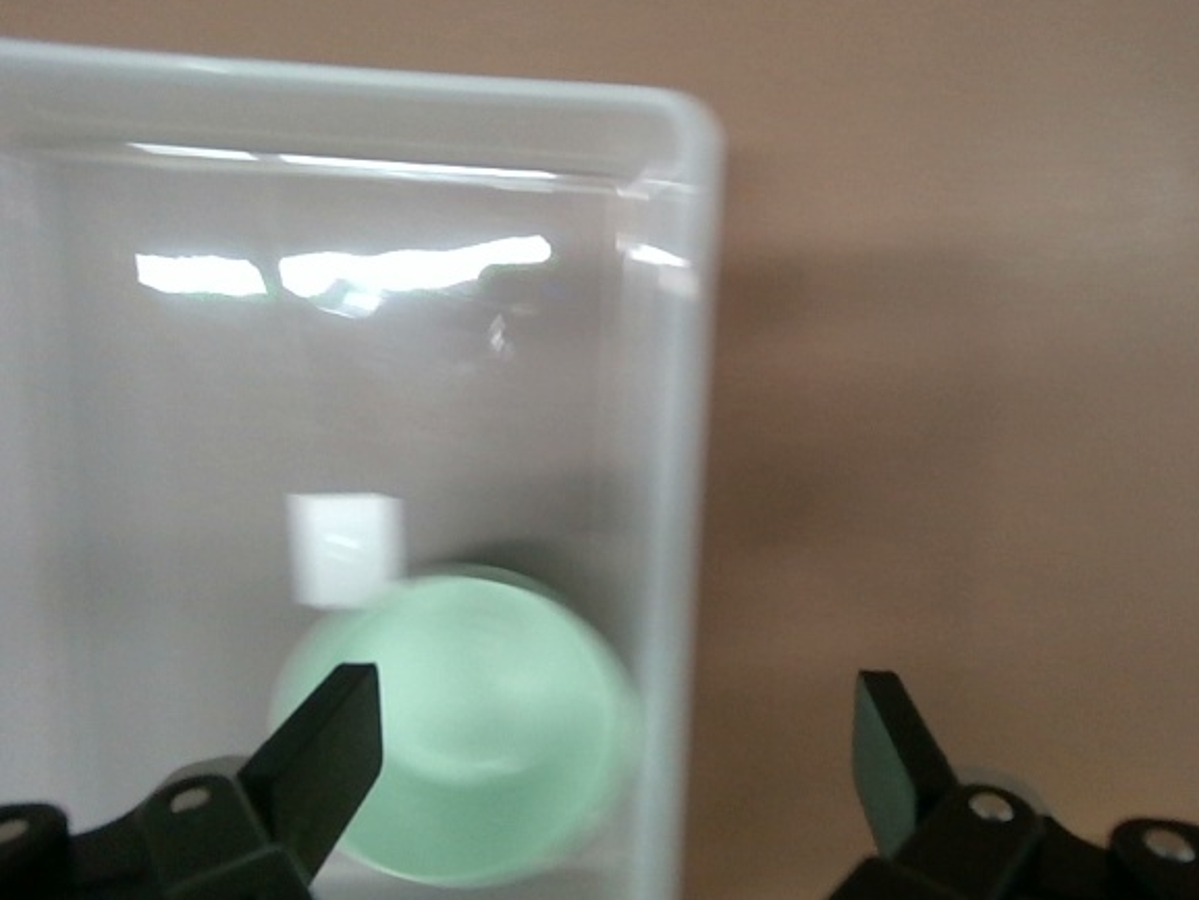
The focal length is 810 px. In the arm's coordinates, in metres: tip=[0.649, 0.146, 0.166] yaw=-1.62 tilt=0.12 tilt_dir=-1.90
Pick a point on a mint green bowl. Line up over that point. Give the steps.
Mint green bowl: at (468, 732)
Spot straight below the gripper: (600, 514)
Gap right in the picture ≈ -0.059 m
Gap up in the picture ≈ -0.091 m
Picture right, in the arm's axes = (cos(yaw), sin(yaw)) = (cos(-1.62), sin(-1.62)) = (-0.049, -0.999)
Picture up, in the arm's axes = (-sin(yaw), cos(yaw)) = (0.999, -0.049)
Move = gap right × picture right + gap up × picture up = -0.059 × (-0.049, -0.999) + (-0.091) × (0.999, -0.049) = (-0.088, 0.063) m
New position = tip + move = (0.649, 0.146) + (-0.088, 0.063) = (0.561, 0.209) m
Length of the move = √((-0.088)² + 0.063²) = 0.108 m
Lined up before the move (within 0.02 m)? 0.108 ≥ 0.02, so no
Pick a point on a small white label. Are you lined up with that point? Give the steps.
Small white label: at (343, 543)
Spot straight below the gripper: (600, 514)
Gap right in the picture ≈ -0.103 m
Gap up in the picture ≈ -0.008 m
Picture right, in the arm's axes = (cos(yaw), sin(yaw)) = (cos(-1.62), sin(-1.62)) = (-0.049, -0.999)
Picture up, in the arm's axes = (-sin(yaw), cos(yaw)) = (0.999, -0.049)
Move = gap right × picture right + gap up × picture up = -0.103 × (-0.049, -0.999) + (-0.008) × (0.999, -0.049) = (-0.003, 0.103) m
New position = tip + move = (0.649, 0.146) + (-0.003, 0.103) = (0.646, 0.249) m
Length of the move = √((-0.003)² + 0.103²) = 0.103 m
Lined up (within 0.02 m)? 0.103 ≥ 0.02, so no
